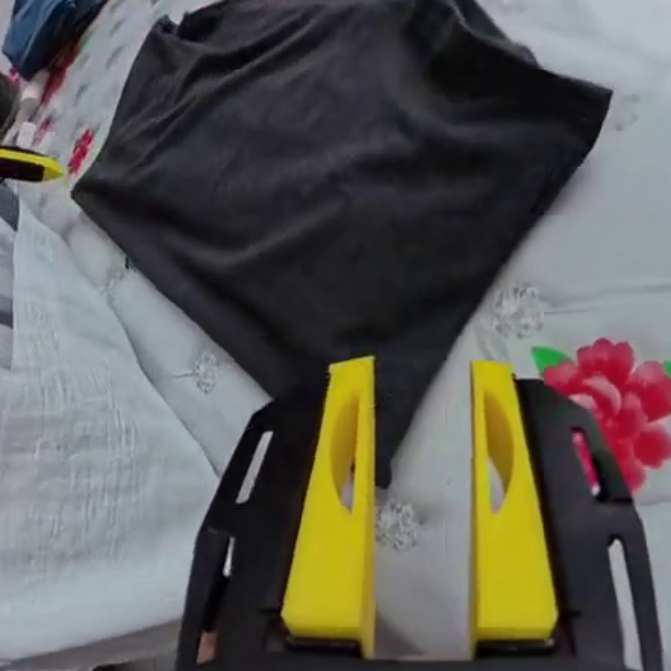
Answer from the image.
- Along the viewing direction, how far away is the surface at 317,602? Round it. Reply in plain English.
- Relative to the camera, the surface at 317,602 sits at a depth of 6 cm.
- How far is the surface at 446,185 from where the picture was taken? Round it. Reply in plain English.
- The surface at 446,185 is at a depth of 21 cm.
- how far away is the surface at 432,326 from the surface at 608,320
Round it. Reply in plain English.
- Straight-line distance, the surface at 608,320 to the surface at 432,326: 9 cm.
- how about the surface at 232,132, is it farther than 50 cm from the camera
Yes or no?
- no
